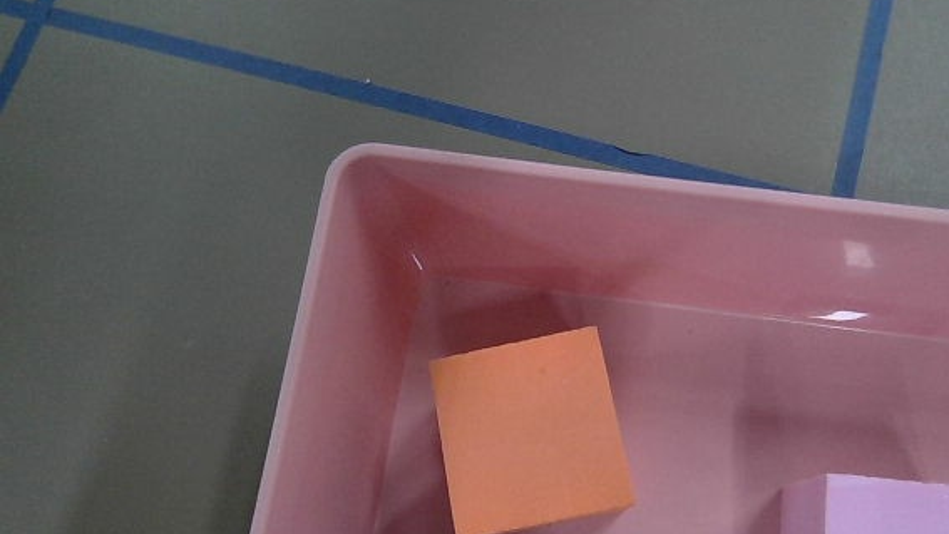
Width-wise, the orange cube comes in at 6.0 cm.
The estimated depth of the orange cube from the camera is 26.8 cm.
